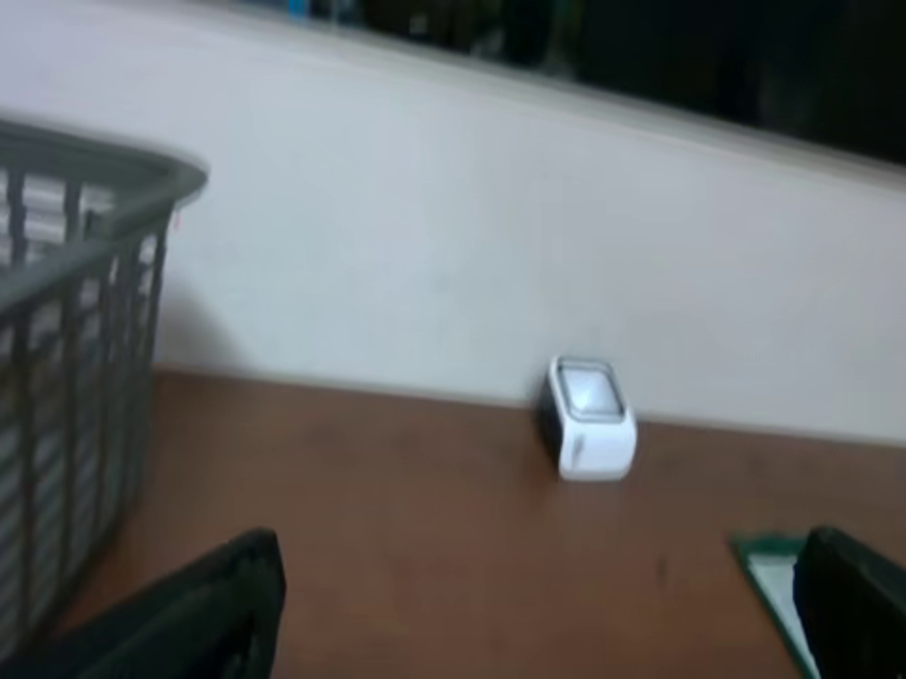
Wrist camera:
What's the remaining forward stroke to the grey basket at (40, 359) (centimetres)? -> 17.6
Compute the lateral displacement of the grey basket at (40, 359) from the center of the fingertips. Use centimetres. Count right as positive. -> -22.8
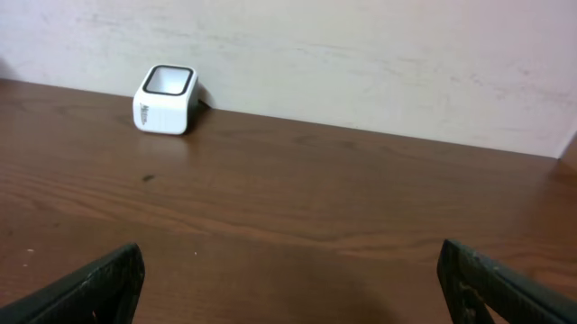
What's the remaining forward stroke to the white scanner at (165, 99) (centimetres)? -> 39.4
Compute the lateral displacement of the white scanner at (165, 99) from the center of the fingertips. Use centimetres. Positive means right. -> -19.6
